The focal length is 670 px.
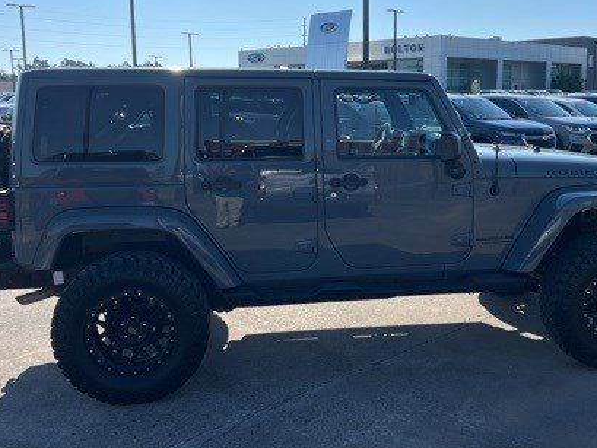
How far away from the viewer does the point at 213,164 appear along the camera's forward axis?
4019mm

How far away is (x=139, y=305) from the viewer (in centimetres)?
409

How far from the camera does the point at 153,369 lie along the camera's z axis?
408cm

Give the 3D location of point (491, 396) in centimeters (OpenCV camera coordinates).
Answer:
(115, 103, 402)

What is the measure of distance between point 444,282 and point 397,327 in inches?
36.7

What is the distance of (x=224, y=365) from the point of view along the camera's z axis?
4620 mm

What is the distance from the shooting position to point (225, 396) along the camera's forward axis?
417cm

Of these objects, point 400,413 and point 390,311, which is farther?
point 390,311

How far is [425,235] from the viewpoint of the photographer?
4286 millimetres

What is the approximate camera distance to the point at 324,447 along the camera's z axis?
11.6 feet

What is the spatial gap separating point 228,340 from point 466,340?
5.72 feet

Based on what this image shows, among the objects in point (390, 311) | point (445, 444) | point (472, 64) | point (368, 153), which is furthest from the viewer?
point (472, 64)

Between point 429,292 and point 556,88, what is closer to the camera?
point 429,292

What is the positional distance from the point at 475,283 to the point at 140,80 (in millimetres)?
2445

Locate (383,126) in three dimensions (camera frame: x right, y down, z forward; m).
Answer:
(0.54, -0.62, 4.21)

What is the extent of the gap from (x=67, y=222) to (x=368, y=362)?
2113 mm

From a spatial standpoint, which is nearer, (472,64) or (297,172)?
(297,172)

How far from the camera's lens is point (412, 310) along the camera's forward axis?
5.61 meters

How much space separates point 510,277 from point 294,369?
1541 millimetres

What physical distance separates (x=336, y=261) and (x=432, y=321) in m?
1.46

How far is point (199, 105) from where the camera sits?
4037 millimetres

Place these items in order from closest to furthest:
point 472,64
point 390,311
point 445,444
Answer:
1. point 445,444
2. point 390,311
3. point 472,64

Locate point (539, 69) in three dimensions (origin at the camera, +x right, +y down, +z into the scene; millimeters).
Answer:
(22611, -14515, 60955)
